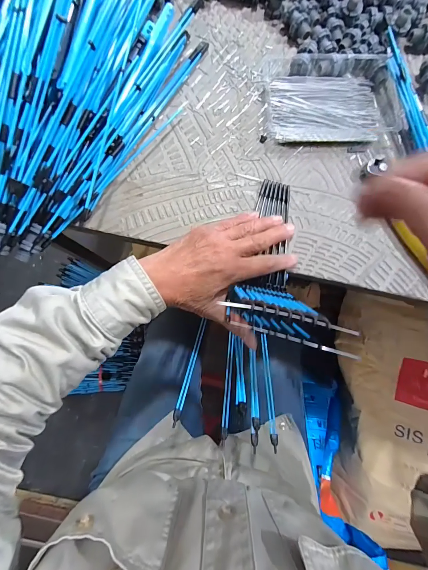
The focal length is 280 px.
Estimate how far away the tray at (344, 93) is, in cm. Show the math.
Opposite edges: (266, 100), (399, 100)
Physical span ~ 15.6 cm
Span in the image = 399 - 266 = 133 px
Depth = focal length * physical span / span in the image = 280 * 15.6 / 133 = 32.8 cm
